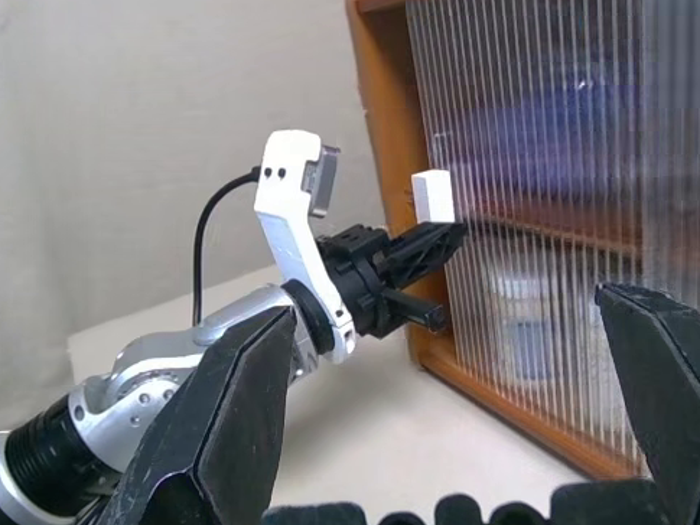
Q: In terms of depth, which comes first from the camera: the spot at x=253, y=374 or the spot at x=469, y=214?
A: Going with the spot at x=253, y=374.
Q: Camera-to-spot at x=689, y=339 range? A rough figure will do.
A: About 8 centimetres.
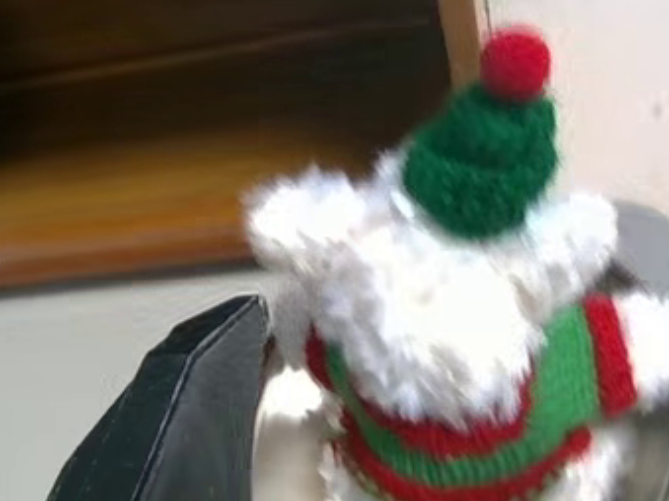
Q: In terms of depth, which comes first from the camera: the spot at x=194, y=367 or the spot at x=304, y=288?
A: Going with the spot at x=194, y=367.
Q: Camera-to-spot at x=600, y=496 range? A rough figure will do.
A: About 16 centimetres.
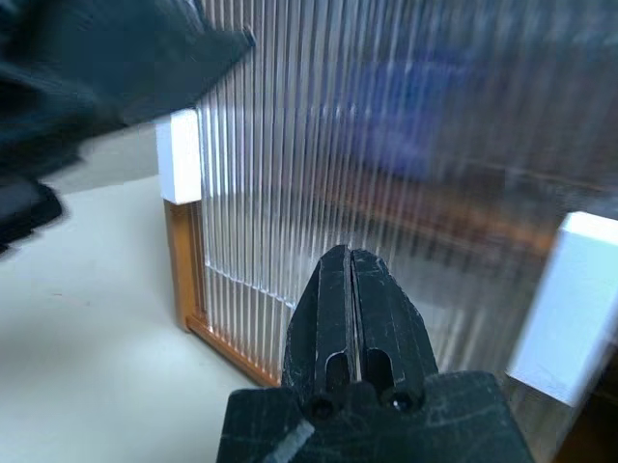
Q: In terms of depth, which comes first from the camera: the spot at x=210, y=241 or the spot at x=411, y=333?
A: Going with the spot at x=411, y=333.
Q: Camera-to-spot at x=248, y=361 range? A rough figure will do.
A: About 29 centimetres.
